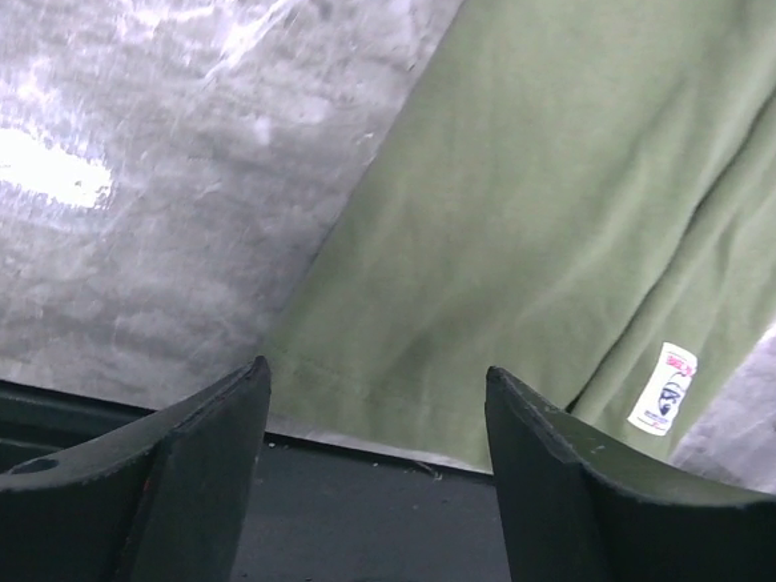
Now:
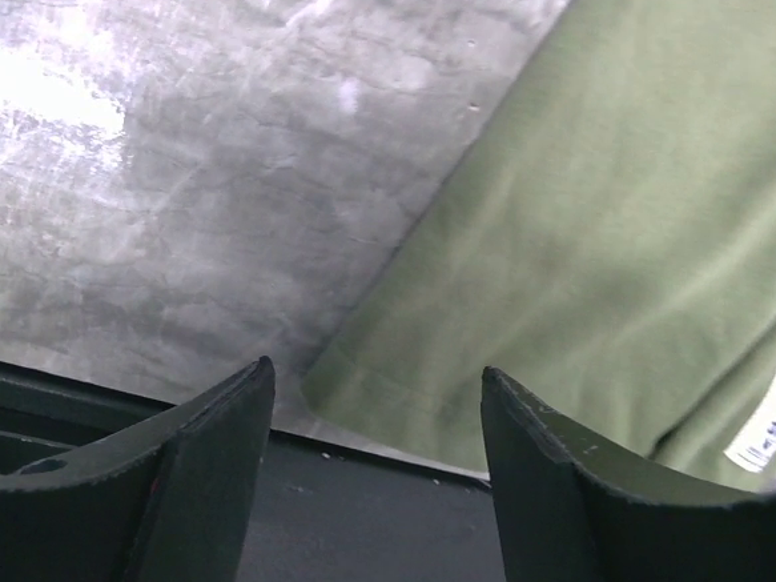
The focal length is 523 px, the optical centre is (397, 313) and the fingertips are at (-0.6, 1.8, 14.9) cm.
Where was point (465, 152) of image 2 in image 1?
[365, 171]
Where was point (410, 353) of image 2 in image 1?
[335, 344]
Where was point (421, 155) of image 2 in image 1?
[328, 175]
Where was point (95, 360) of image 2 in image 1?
[56, 368]
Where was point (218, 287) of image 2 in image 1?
[163, 296]
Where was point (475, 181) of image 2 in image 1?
[374, 194]
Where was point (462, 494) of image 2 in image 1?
[401, 476]
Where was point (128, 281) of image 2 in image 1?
[83, 296]
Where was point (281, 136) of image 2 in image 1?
[208, 166]
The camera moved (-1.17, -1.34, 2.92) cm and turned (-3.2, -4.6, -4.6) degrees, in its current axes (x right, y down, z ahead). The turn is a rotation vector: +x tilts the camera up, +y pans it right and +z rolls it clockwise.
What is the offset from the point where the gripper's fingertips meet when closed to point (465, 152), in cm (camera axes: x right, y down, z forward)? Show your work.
Same point in image 1: (365, 171)
Lens distortion: small
Without the rotation = (365, 171) rotated by (3.2, 4.6, 4.6) degrees = (420, 139)
Parallax in x = 420 - 465 = -45 px
Pixels from centre = 420 - 397 = 23 px
Depth = (focal length * move right - pixels from centre * move ahead) / parallax = (523 * (-1.17) - 23 * 2.92) / (-45) = (-611.91 - 67.16) / (-45) = -679.07 / (-45) = 15.1 cm
Right of the camera = (x - centre x) * depth / focal length = (465 - 397) * 15.1 / 523 = 2.0 cm
Down from the camera = (y - centre y) * depth / focal length = (152 - 313) * 15.1 / 523 = -4.6 cm
Offset = (right, down, depth) - fingertips = (2.0, -4.6, 15.1) - (-0.6, 1.8, 14.9) = (2.6, -6.4, 0.2) cm
If I closed now, would that point be between the fingertips? no
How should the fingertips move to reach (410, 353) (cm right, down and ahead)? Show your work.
Same point in image 1: (335, 344)
Lens distortion: small
Without the rotation = (335, 344) rotated by (3.2, 4.6, 4.6) degrees = (376, 311)
Parallax in y = 311 - 353 = -42 px
Pixels from centre = 311 - 313 = -2 px
Depth = (focal length * move down - pixels from centre * move ahead) / parallax = (523 * (-1.34) - (-2) * 2.92) / (-42) = (-700.82 - (-5.84)) / (-42) = -694.98 / (-42) = 16.5 cm
Right of the camera = (x - centre x) * depth / focal length = (410 - 397) * 16.5 / 523 = 0.4 cm
Down from the camera = (y - centre y) * depth / focal length = (353 - 313) * 16.5 / 523 = 1.3 cm
Offset = (right, down, depth) - fingertips = (0.4, 1.3, 16.5) - (-0.6, 1.8, 14.9) = (1.0, -0.5, 1.6) cm
If I closed now, would that point be between the fingertips? maybe
